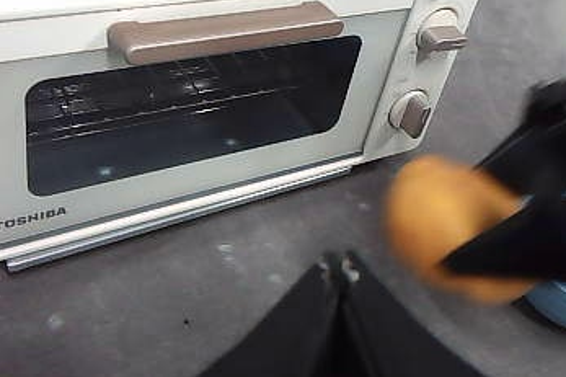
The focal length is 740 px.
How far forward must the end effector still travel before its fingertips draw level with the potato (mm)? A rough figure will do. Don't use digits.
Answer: Two hundred sixty-one millimetres
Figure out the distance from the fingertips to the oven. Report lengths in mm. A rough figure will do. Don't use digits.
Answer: Two hundred eighty-six millimetres
